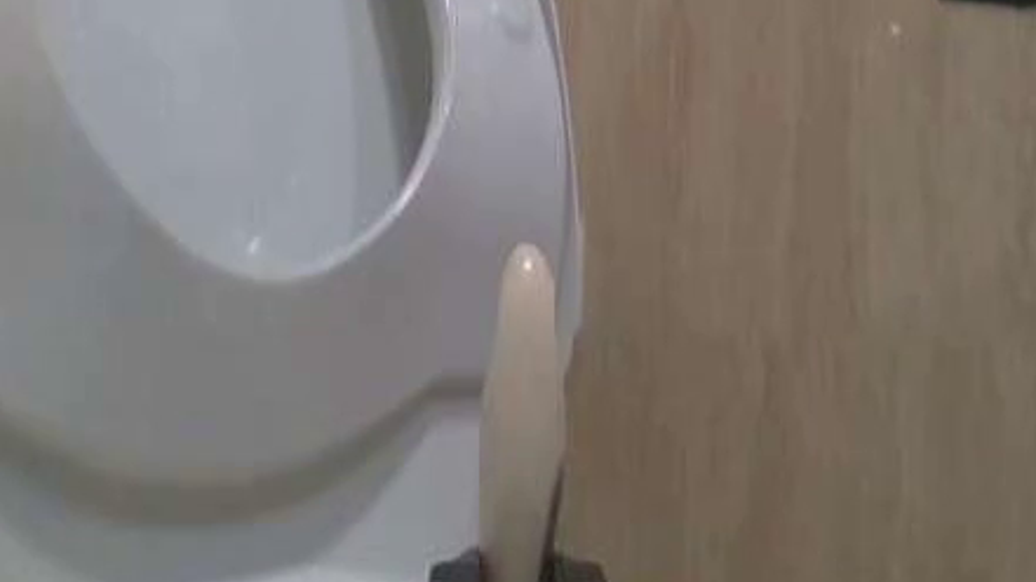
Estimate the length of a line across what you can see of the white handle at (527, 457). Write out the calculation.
Actual size ≈ 2.1 cm
Edge pixels: (480, 457), (562, 457)
Size in the image = 562 - 480 = 82 px
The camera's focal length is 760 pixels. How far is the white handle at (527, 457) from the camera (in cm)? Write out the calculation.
Depth = focal length · actual size / size in the image = 760 · 2.1 / 82 = 19.5 cm
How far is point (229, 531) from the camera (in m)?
0.34
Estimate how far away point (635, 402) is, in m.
0.78
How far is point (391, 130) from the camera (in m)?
0.43
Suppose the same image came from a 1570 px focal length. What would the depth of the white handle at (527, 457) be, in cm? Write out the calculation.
Depth = focal length · actual size / size in the image = 1570 · 2.1 / 82 = 40.2 cm
